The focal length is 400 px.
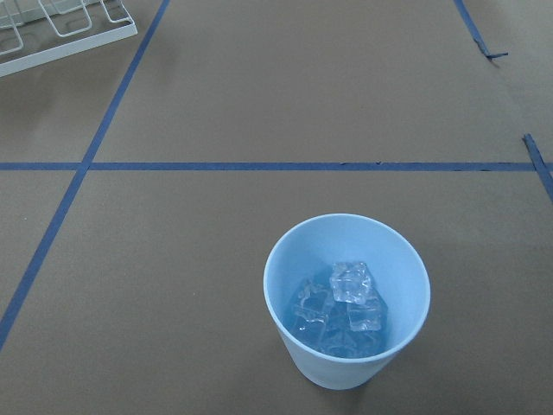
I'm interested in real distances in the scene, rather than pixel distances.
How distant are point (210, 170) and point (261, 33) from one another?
0.24 meters

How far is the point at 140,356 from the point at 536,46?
0.51 metres

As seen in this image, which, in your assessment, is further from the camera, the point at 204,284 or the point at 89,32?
the point at 89,32

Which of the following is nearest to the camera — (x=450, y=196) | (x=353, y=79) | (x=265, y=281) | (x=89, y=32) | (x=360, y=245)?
(x=265, y=281)

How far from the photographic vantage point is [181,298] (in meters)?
0.28

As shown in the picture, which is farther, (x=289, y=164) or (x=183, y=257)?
(x=289, y=164)

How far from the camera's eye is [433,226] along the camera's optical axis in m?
0.31

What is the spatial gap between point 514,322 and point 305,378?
138 mm

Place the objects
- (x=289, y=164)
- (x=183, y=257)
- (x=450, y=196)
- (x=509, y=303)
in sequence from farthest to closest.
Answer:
(x=289, y=164) > (x=450, y=196) > (x=183, y=257) > (x=509, y=303)

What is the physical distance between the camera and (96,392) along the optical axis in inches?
9.61

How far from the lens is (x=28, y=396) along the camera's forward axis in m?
0.24

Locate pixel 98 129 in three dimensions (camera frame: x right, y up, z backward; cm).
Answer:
(-17.9, 8.1, -40.2)

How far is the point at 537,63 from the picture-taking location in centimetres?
43.1

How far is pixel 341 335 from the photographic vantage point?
9.15 inches

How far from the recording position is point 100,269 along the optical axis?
0.982 feet

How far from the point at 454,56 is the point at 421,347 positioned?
0.34m

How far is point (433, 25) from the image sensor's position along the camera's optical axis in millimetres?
491

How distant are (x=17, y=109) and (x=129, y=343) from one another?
317mm

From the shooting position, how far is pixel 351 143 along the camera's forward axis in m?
0.37

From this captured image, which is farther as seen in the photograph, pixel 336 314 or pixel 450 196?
pixel 450 196

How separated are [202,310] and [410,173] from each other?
0.20 m

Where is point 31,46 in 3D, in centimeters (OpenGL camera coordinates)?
(-31.2, 20.8, -50.8)

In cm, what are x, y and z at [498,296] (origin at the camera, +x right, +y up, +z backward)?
(14.8, -5.8, -26.8)
